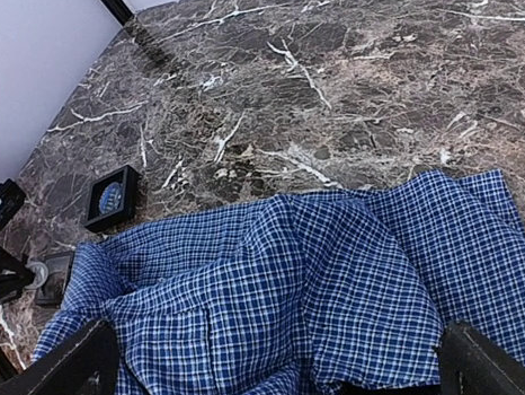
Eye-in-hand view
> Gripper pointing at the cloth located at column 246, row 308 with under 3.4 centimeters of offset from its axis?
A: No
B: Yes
A
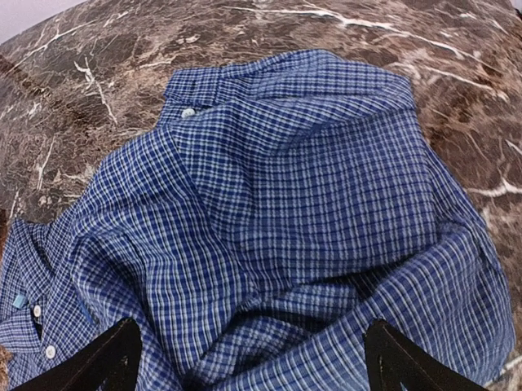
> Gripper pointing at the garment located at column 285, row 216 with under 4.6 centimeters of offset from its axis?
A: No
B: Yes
B
